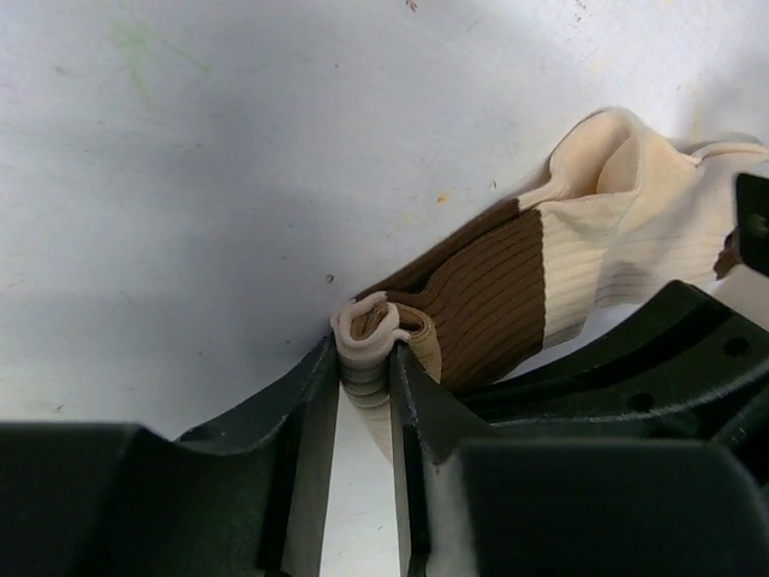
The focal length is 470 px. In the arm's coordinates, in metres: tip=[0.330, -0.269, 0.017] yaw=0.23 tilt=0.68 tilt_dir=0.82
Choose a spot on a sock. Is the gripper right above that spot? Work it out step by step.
Sock: pixel (623, 215)
Where the gripper would land: (364, 347)
Offset right in the image ≈ 0.110 m
Offset up in the image ≈ 0.026 m
Image right, in the arm's axes = (cos(yaw), sin(yaw)) = (cos(0.23), sin(0.23)) = (0.974, 0.228)
Image up, in the arm's axes = (-sin(yaw), cos(yaw)) = (-0.228, 0.974)
Move = offset right · image right + offset up · image up = 0.110 · (0.974, 0.228) + 0.026 · (-0.228, 0.974) = (0.101, 0.050) m
Target = tip + move = (0.330, -0.269) + (0.101, 0.050) = (0.431, -0.219) m
Distance to move = √(0.101² + 0.050²) = 0.113 m
Lined up (within 0.02 m)? 0.113 ≥ 0.02, so no
